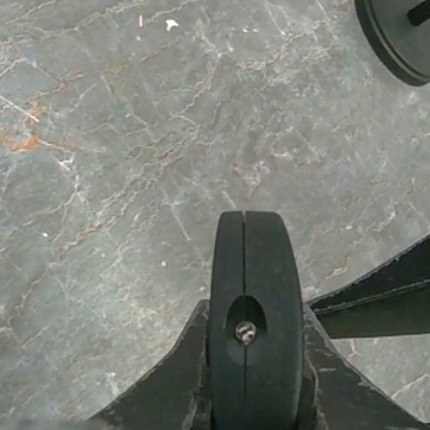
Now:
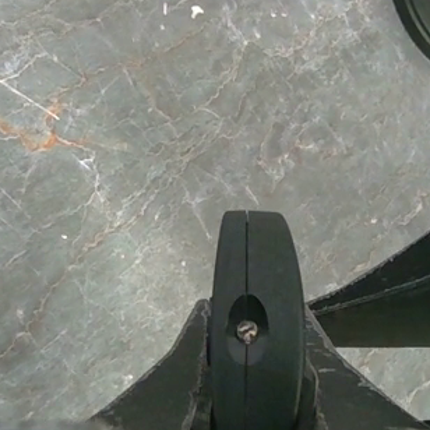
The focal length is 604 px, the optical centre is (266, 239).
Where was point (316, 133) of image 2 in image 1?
[290, 142]
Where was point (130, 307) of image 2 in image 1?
[112, 305]
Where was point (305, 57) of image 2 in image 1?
[276, 71]
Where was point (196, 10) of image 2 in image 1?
[170, 23]
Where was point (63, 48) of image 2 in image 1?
[42, 54]
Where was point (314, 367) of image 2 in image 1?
on the gripper
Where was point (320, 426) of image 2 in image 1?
on the gripper
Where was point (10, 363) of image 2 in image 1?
out of view
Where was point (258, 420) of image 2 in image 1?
on the gripper
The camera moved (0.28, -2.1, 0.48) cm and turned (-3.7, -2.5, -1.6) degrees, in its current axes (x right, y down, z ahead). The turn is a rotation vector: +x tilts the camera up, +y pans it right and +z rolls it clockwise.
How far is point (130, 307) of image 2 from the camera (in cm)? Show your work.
In image 1: (112, 305)
Lens distortion: small
Corrected for the turn = (112, 305) rotated by (3.7, 2.5, 1.6) degrees = (139, 261)
Disparity in y = 261 - 307 = -46 px
Pixels from centre = 261 - 239 = 22 px
Depth = (focal length * move down - pixels from centre * move ahead) / disparity = (604 * (-2.1) - 22 * 0.48) / (-46) = (-1268.4 - 10.56) / (-46) = -1278.96 / (-46) = 27.8 cm
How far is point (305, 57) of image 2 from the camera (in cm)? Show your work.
In image 1: (276, 71)
Lens distortion: small
Corrected for the turn = (276, 71) rotated by (3.7, 2.5, 1.6) degrees = (308, 29)
Disparity in y = 29 - 57 = -28 px
Pixels from centre = 29 - 239 = -210 px
Depth = (focal length * move down - pixels from centre * move ahead) / disparity = (604 * (-2.1) - (-210) * 0.48) / (-28) = (-1268.4 - (-100.8)) / (-28) = -1167.6 / (-28) = 41.7 cm
